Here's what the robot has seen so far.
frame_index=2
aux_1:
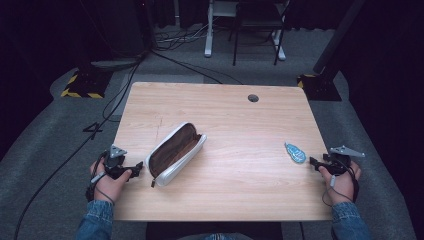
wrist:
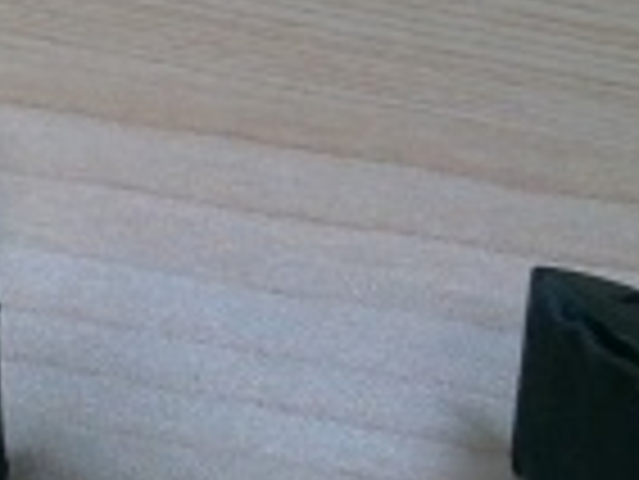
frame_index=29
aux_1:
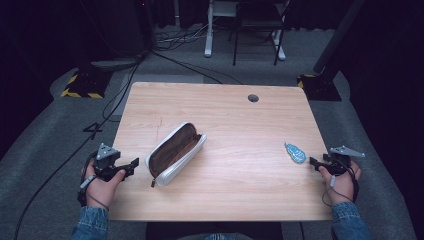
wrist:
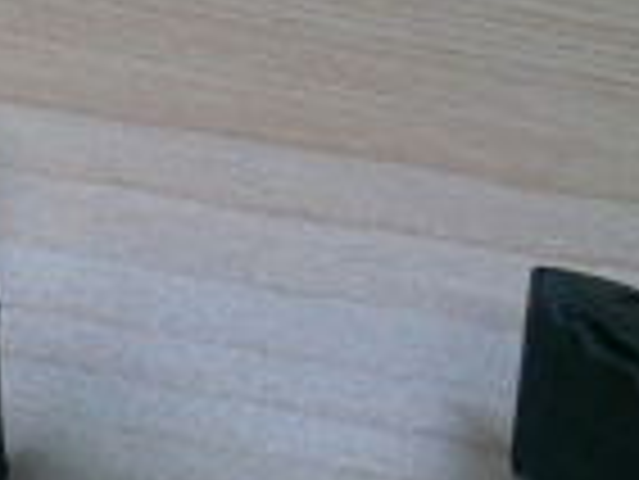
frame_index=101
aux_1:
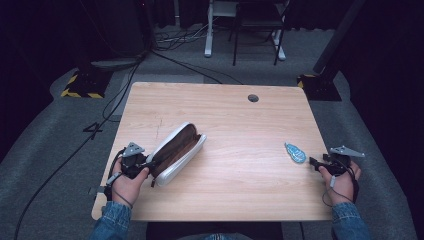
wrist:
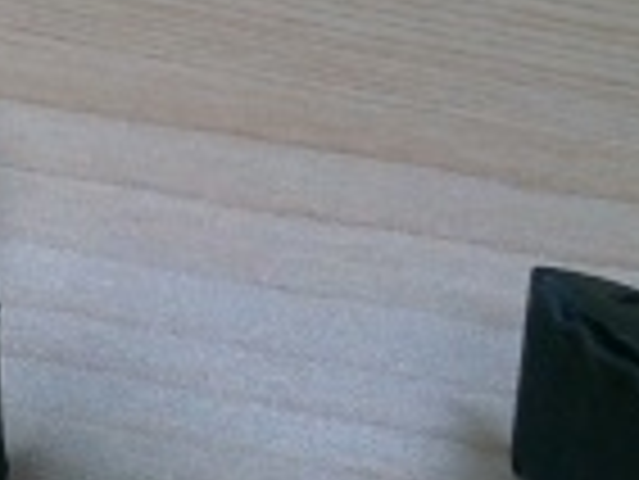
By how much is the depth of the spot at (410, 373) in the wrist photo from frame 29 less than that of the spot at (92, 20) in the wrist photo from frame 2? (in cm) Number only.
2.5
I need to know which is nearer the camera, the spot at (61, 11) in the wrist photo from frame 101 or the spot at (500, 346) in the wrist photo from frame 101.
spot at (500, 346) in the wrist photo from frame 101
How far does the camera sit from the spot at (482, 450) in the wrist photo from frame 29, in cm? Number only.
11.3
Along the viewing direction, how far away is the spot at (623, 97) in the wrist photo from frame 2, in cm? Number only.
14.4
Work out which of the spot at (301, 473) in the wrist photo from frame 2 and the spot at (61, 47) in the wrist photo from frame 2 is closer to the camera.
spot at (301, 473) in the wrist photo from frame 2
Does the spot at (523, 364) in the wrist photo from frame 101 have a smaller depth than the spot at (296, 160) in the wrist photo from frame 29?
yes
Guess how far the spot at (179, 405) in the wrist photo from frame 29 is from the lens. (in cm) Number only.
11.1
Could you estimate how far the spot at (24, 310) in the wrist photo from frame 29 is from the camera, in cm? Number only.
11.5
